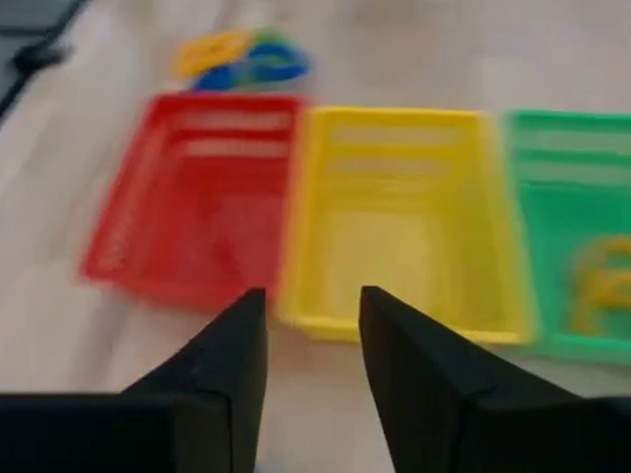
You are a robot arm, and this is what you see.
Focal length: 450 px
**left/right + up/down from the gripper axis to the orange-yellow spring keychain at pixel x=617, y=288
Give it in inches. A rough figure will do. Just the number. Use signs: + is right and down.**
(+7, +2)

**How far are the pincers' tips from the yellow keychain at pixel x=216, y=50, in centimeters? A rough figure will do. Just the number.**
35

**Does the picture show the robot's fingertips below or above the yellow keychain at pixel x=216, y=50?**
below

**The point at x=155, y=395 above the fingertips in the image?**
no

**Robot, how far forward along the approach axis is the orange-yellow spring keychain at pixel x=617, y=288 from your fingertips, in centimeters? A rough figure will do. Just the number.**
12

